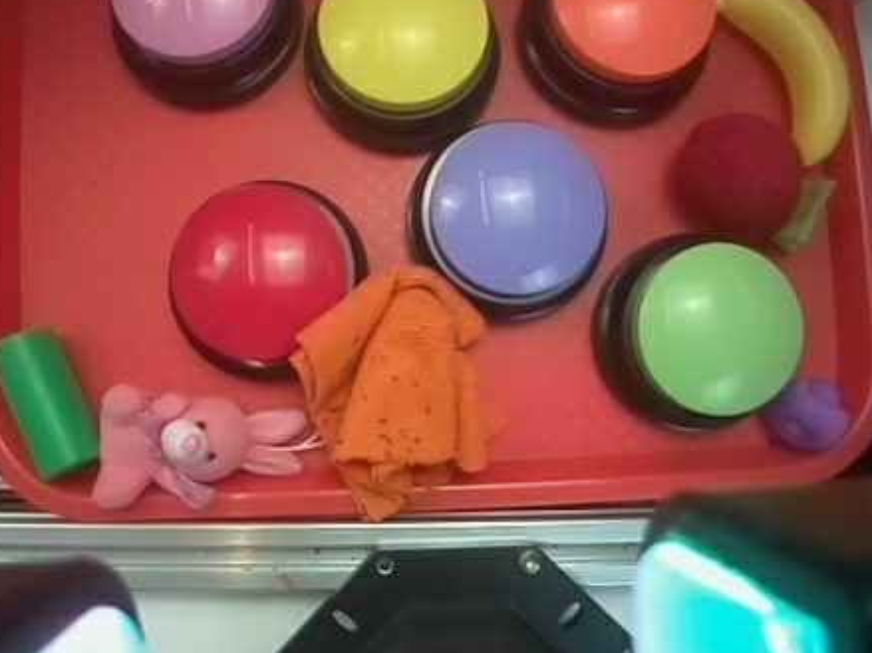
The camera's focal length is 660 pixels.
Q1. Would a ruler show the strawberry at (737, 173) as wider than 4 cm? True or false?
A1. True.

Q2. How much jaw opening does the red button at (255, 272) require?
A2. Approx. 7.9 cm.

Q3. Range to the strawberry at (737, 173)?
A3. Approx. 25.9 cm.

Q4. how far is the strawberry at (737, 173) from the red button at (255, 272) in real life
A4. Approx. 20.0 cm.

